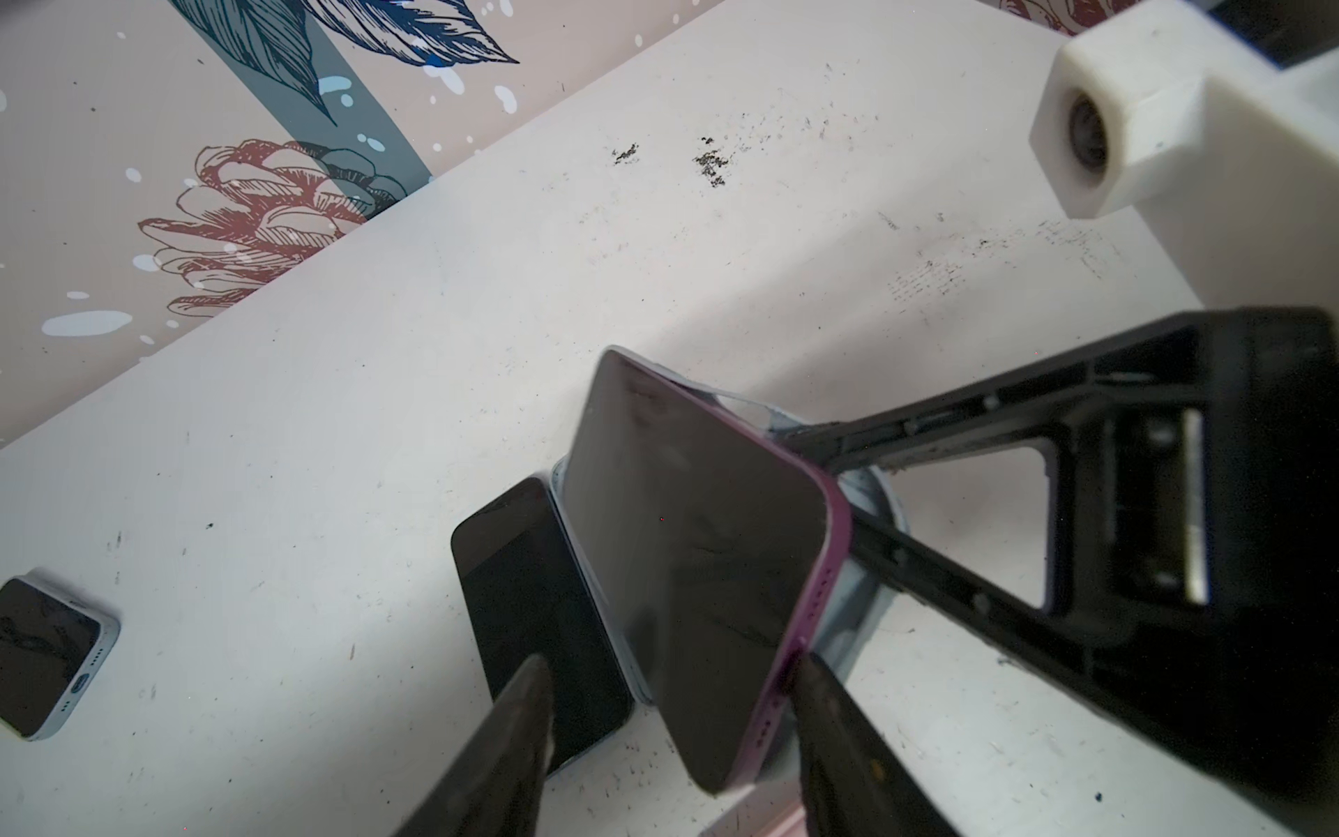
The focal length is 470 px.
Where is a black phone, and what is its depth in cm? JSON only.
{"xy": [523, 585], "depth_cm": 28.4}
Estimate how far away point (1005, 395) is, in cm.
9.2
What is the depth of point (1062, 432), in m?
0.094
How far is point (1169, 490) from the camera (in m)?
0.075
